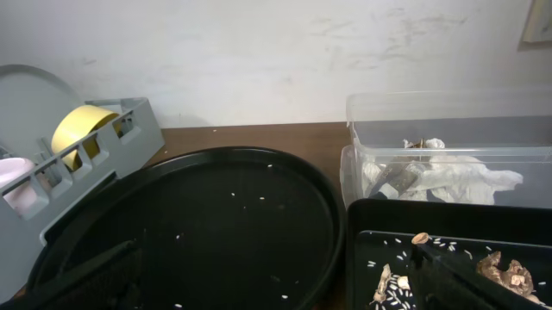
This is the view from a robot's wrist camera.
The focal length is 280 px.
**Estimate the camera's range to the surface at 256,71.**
Somewhere near 58.5 centimetres.

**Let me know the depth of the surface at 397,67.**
It's about 53.8 centimetres away.

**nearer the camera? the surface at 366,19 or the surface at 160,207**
The surface at 160,207 is closer.

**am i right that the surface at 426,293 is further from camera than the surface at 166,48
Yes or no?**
no

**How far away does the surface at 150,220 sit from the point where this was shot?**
The surface at 150,220 sits about 38.6 centimetres away.

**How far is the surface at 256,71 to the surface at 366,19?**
roughly 23.1 centimetres

